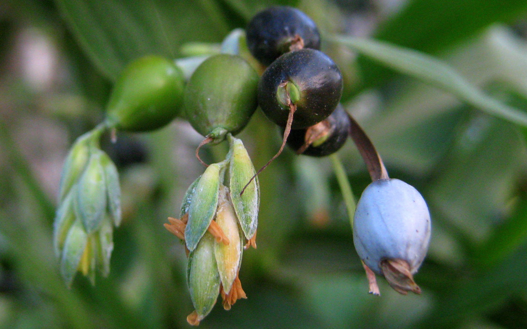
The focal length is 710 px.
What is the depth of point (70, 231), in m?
0.075
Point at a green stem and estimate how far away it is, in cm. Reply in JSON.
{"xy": [344, 187], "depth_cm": 7.6}
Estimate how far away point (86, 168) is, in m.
0.076
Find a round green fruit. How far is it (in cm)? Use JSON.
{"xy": [221, 96], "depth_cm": 6.8}
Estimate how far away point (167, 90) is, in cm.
8.0
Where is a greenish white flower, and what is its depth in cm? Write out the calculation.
Position in the image: (87, 210)
Opposite edges: (69, 286), (94, 130)
Size in pixels = √((94 - 69)² + (286 - 130)²) = 158 px
Physical size ≈ 1.7 cm
Depth = focal length · physical size / size in pixels = 710 · 1.7 / 158 = 7.6 cm
